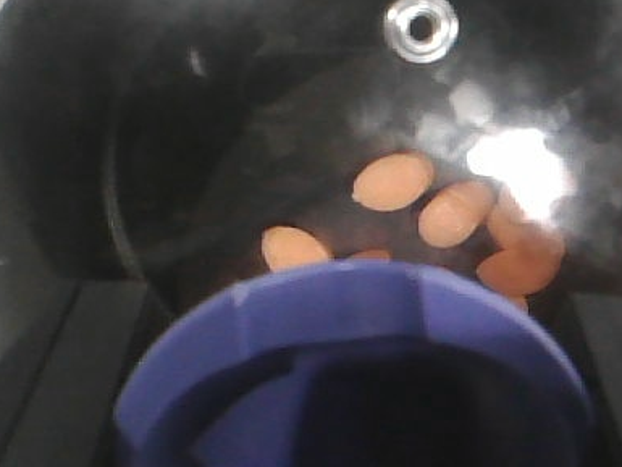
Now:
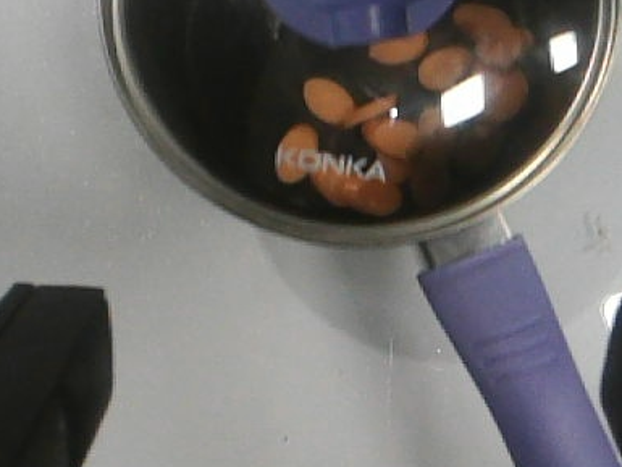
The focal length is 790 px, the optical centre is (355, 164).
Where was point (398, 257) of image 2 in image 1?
hidden
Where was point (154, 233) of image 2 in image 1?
hidden
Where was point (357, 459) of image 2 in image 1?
out of view
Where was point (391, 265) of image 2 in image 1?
hidden
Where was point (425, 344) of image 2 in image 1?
out of view
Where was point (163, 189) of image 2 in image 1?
hidden
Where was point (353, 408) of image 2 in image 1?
out of view
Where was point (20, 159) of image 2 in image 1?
out of view
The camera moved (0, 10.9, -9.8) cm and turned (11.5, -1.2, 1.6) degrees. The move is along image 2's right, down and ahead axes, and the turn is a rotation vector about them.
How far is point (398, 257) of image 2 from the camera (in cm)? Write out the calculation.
Same point in image 1: hidden, so can't triangulate
Depth ≈ 34.2 cm
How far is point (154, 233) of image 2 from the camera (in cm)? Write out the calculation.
Same point in image 1: hidden, so can't triangulate
Depth ≈ 34.3 cm
